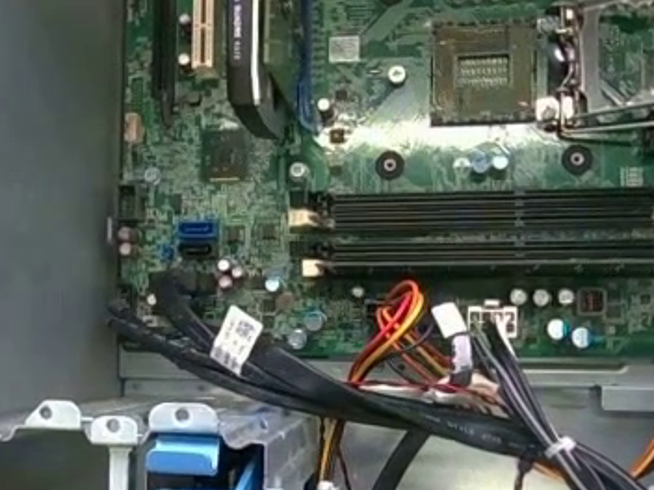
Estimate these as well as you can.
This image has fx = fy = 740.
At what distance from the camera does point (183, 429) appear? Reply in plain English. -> It's 17.2 centimeters away.
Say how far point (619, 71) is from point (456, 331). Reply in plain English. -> About 13.9 centimeters, straight-line.
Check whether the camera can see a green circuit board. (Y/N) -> Y
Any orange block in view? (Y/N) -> N
